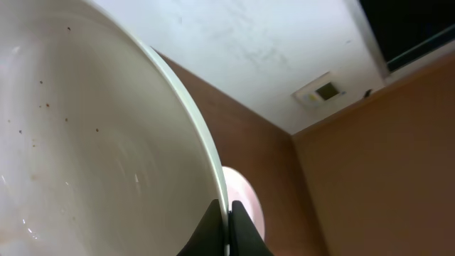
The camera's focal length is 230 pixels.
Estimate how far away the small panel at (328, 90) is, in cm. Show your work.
Physical size ≈ 5.3 cm
Edge pixels: (320, 96), (335, 87)
Size in pixels = √((335 - 320)² + (96 - 87)²) = 17 px
Depth = focal length × physical size / size in pixels = 230 × 5.3 / 17 = 71.7 cm
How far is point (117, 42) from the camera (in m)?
0.113
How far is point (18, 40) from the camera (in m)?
0.128
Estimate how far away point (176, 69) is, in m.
0.567
